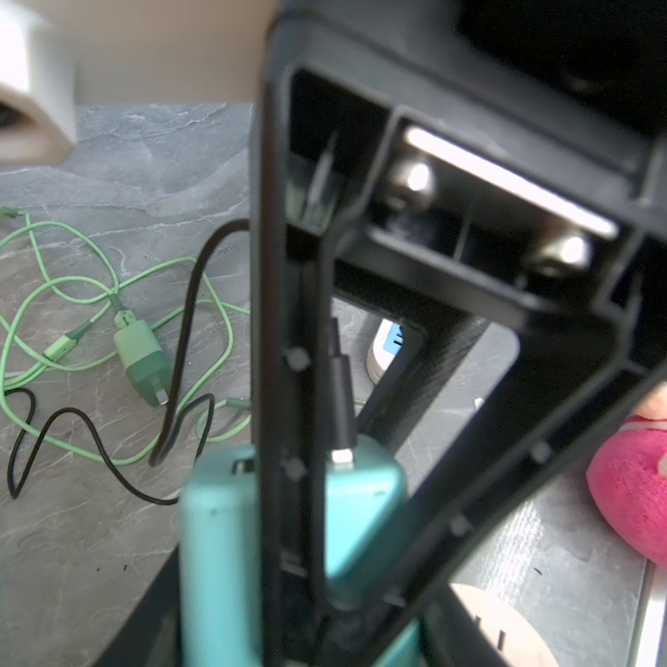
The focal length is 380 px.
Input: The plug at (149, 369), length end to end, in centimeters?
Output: 7.7 centimeters
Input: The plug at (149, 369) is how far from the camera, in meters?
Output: 0.260 meters
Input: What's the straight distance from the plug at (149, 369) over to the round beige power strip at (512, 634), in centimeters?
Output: 25.3 centimeters
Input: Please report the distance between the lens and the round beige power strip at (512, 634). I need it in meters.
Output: 0.198 meters
